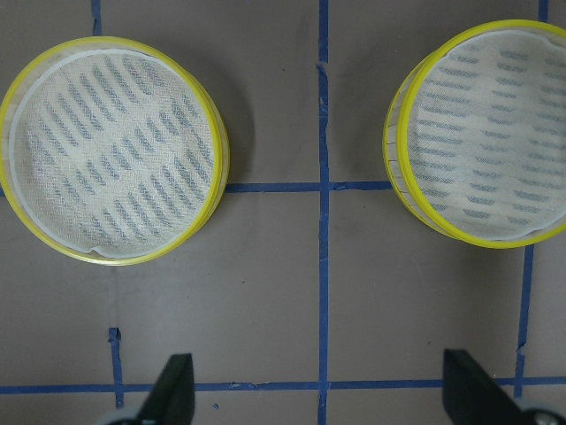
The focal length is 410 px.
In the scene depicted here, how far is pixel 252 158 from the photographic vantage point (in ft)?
1.506

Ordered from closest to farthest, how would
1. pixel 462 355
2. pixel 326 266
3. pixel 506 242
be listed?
pixel 462 355 → pixel 506 242 → pixel 326 266

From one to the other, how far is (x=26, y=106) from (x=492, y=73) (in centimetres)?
47.1

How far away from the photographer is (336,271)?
0.477m

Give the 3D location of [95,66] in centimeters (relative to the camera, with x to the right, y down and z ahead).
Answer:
(-18.5, -14.3, 40.3)

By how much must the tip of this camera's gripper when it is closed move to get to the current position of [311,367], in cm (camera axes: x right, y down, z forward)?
(2.0, 12.7, 33.2)

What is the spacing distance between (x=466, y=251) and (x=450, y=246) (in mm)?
20

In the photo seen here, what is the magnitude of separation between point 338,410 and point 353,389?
0.108 ft

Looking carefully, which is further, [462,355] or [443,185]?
[443,185]

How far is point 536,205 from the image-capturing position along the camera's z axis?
0.444 meters

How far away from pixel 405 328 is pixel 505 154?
0.739ft

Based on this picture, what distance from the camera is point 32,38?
439 mm

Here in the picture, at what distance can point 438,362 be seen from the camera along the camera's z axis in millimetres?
493

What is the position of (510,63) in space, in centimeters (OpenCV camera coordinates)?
(23.2, -15.3, 42.2)

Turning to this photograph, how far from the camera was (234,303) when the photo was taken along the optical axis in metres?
0.481

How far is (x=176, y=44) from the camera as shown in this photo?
0.442 meters

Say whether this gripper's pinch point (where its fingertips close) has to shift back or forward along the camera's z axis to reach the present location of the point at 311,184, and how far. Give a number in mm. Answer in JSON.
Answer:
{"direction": "forward", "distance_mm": 304}

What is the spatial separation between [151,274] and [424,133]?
341 mm

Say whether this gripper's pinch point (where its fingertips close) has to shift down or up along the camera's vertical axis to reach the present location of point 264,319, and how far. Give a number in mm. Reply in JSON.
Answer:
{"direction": "down", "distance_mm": 68}

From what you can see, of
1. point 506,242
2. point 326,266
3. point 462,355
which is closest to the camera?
point 462,355

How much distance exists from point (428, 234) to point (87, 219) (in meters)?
0.372

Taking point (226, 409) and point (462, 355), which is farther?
point (226, 409)

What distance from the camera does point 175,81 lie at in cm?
40.8

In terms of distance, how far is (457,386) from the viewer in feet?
0.437

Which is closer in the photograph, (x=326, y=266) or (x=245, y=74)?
(x=245, y=74)

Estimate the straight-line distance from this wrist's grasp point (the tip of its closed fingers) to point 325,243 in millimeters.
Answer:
316

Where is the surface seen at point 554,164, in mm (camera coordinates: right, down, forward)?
(289, -52, 440)
